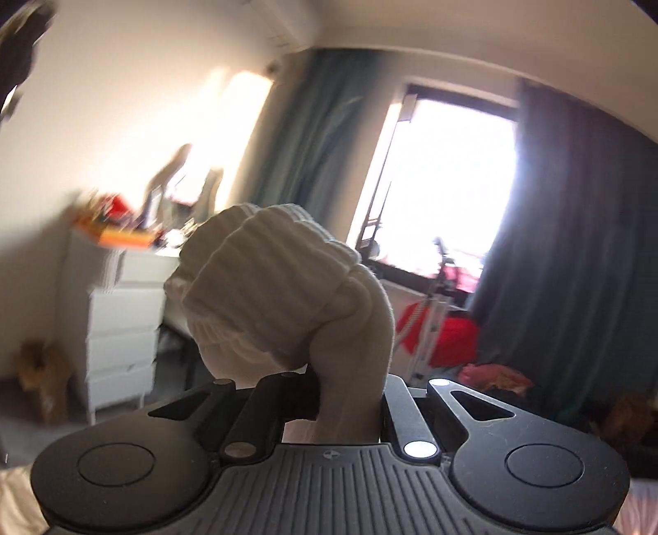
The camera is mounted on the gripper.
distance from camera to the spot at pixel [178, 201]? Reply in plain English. 144 centimeters, roughly.
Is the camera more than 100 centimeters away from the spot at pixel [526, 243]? yes
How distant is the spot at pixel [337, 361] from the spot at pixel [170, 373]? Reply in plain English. Roughly 184 centimeters.
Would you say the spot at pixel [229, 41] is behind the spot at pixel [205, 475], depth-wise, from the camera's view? yes
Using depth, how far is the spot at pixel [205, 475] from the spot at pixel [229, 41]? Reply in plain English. approx 188 centimeters
